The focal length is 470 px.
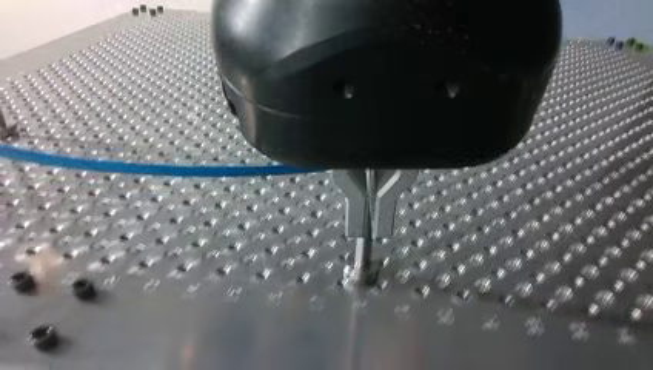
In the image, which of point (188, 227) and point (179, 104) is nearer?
point (188, 227)

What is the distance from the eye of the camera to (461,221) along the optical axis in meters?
0.288

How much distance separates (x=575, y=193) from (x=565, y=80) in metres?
0.297

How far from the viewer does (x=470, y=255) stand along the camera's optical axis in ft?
0.847

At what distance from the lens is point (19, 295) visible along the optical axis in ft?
0.706

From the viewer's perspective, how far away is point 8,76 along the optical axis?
18.74 inches

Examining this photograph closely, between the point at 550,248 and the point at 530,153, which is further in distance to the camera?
the point at 530,153

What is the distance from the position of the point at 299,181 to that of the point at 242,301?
0.392 feet

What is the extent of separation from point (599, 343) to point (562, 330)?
1.5cm

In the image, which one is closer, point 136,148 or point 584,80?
point 136,148

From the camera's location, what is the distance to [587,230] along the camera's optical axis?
28.6 centimetres

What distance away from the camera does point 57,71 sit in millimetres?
494

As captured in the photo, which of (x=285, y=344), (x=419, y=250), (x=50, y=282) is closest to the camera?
(x=285, y=344)

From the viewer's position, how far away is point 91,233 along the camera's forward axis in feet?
0.856

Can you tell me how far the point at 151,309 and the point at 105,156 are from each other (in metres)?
0.170

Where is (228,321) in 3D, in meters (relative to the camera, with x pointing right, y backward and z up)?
(-0.045, -0.208, -0.056)

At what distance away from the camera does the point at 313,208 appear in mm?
290

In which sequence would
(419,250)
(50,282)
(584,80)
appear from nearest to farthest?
(50,282) < (419,250) < (584,80)

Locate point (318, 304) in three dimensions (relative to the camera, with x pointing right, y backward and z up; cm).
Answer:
(-0.6, -21.9, -5.1)

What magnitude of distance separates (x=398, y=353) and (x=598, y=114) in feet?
1.267

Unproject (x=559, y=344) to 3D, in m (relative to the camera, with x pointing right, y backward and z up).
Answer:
(0.100, -0.206, -0.065)

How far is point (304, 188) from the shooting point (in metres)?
0.312

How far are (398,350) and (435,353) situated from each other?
0.051 ft
